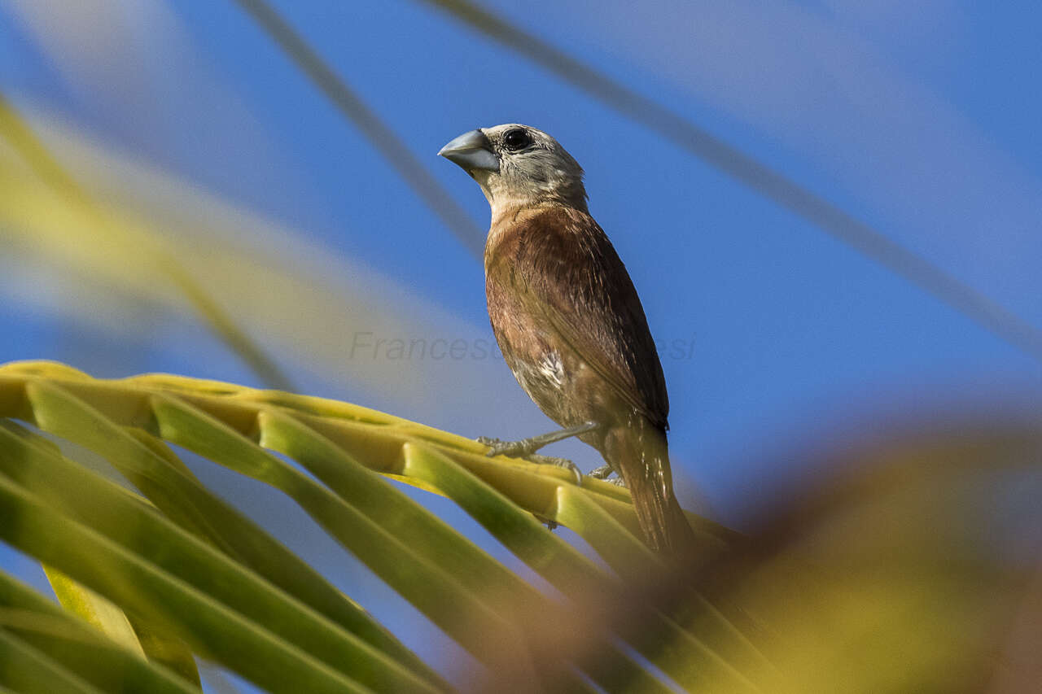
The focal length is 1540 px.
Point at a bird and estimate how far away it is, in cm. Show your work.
Location: (572, 320)
Opposite edges: (494, 126), (676, 555)
Span in the image = √((676 − 494)² + (555 − 126)²) = 466 px
Real span ≈ 10.4 cm
Depth = focal length × real span / span in the image = 1540 × 10.4 / 466 = 34.4 cm
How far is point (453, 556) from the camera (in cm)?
20.4
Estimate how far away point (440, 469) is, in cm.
21.7
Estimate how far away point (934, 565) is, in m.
0.191
